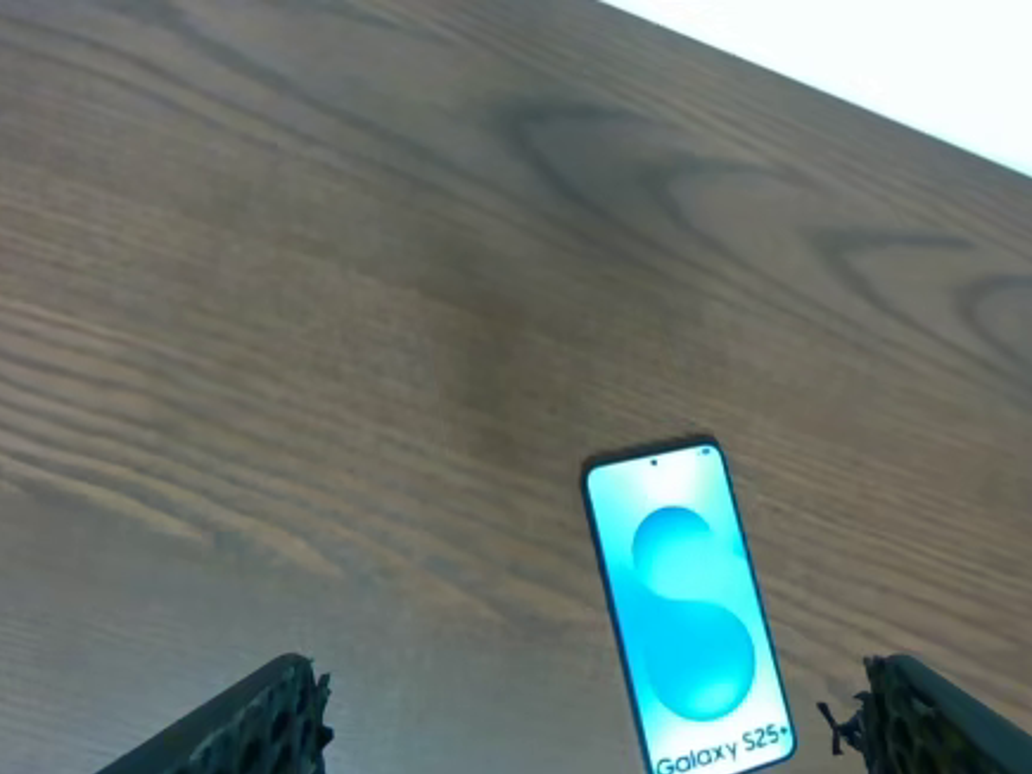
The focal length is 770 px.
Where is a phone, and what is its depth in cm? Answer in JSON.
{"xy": [658, 490], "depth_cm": 37.8}
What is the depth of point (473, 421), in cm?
37.3
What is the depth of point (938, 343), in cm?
45.0
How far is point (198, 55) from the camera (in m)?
0.381
